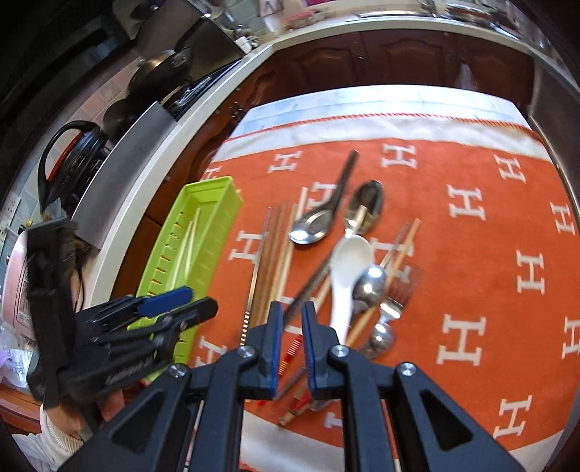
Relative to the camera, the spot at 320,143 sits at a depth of 32 cm.
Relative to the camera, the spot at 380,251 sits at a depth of 21 cm.
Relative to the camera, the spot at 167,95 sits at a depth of 56 cm.
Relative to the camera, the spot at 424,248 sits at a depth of 19 cm.
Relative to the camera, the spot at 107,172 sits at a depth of 31 cm.
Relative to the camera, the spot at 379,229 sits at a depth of 22 cm.
